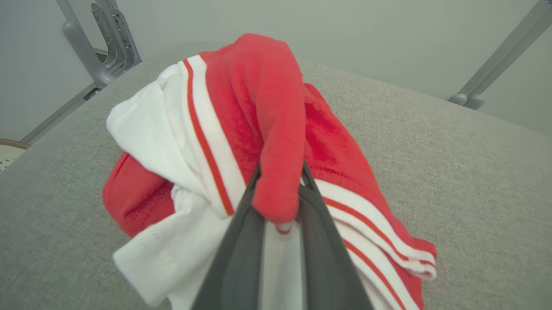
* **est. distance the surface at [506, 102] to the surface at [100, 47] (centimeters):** 111.7
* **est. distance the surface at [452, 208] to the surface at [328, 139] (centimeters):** 11.7
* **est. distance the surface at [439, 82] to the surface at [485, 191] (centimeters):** 44.1
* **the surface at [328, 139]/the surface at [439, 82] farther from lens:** surface at [439, 82]
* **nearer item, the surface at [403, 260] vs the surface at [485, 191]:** surface at [403, 260]
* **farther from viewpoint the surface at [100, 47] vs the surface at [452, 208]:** surface at [100, 47]
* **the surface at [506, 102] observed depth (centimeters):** 49.0
